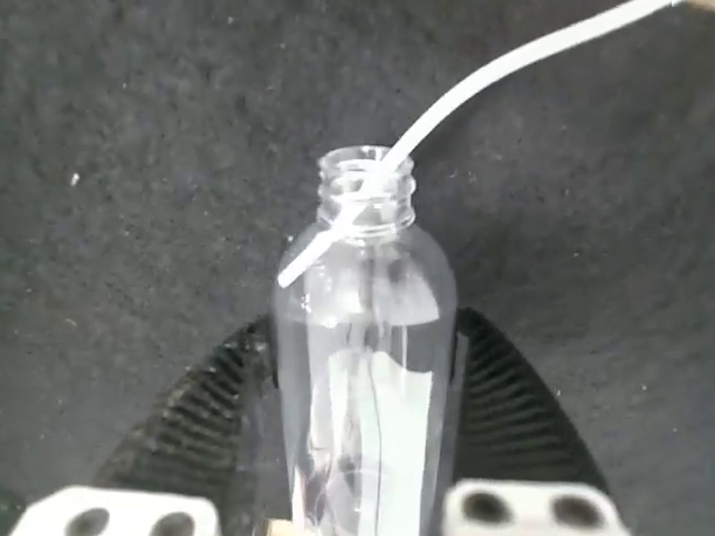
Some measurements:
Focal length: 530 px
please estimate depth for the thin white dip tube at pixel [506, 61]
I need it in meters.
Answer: Around 0.112 m.
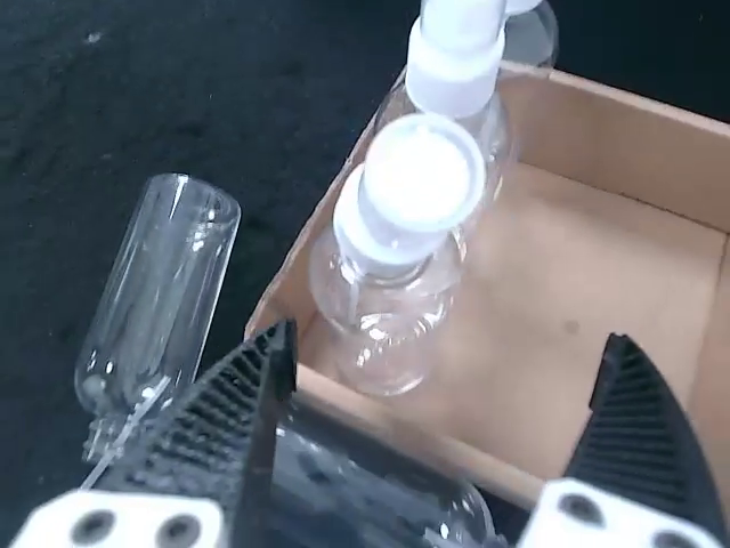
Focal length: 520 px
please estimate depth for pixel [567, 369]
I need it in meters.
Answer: Around 0.214 m.
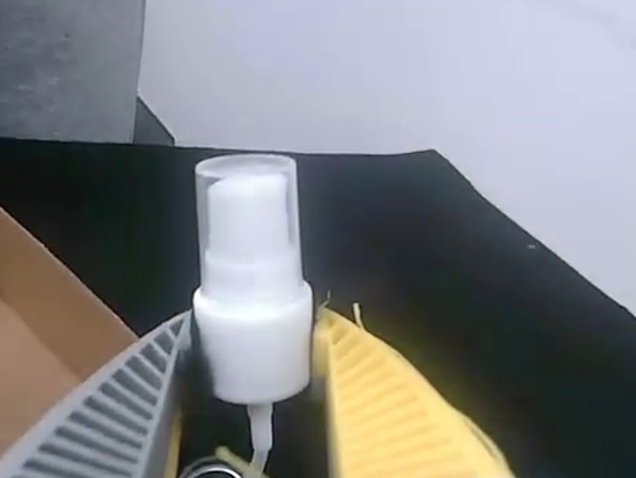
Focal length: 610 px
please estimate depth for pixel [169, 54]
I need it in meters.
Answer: Around 1.255 m.
